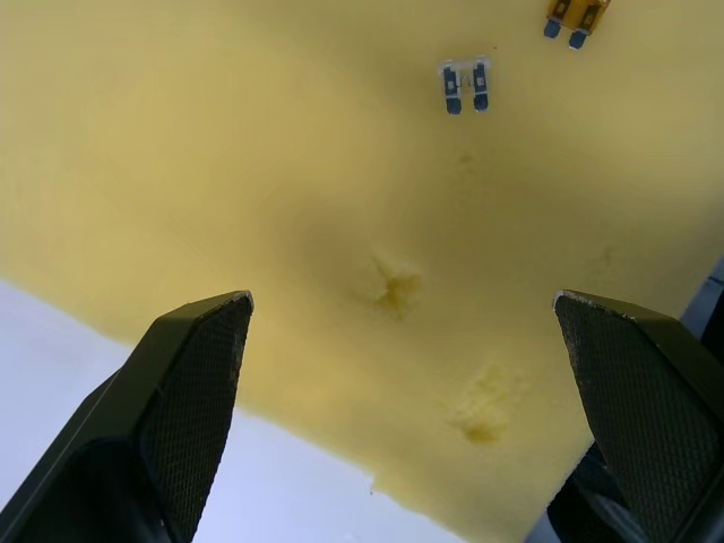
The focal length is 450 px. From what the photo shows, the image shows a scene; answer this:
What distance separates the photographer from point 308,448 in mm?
170

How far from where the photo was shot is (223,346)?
86 mm

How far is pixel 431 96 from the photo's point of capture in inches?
6.31

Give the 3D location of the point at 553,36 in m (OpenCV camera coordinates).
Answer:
(0.067, -0.079, 0.155)

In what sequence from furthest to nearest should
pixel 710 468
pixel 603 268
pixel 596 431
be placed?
pixel 603 268 > pixel 596 431 > pixel 710 468

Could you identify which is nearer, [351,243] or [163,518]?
[163,518]

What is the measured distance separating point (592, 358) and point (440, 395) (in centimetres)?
8.6

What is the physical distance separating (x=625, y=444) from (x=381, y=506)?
0.393 ft

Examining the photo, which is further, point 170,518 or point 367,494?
point 367,494

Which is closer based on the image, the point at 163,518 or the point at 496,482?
the point at 163,518

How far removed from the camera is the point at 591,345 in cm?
8.8

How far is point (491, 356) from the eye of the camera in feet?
0.537

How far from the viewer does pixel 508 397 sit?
16.5 cm

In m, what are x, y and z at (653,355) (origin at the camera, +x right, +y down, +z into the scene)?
(0.046, 0.015, 0.069)

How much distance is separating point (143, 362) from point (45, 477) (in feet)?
0.058

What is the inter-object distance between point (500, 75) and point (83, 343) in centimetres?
18.7

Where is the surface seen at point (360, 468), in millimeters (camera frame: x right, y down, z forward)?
(0, 79, 170)

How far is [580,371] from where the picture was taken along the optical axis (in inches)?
3.64

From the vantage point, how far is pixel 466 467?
0.168 m

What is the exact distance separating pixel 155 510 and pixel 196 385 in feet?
0.061

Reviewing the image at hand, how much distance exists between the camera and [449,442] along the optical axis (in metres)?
0.168

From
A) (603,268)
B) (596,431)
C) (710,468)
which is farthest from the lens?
(603,268)

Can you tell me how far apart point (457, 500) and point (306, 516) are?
60 millimetres
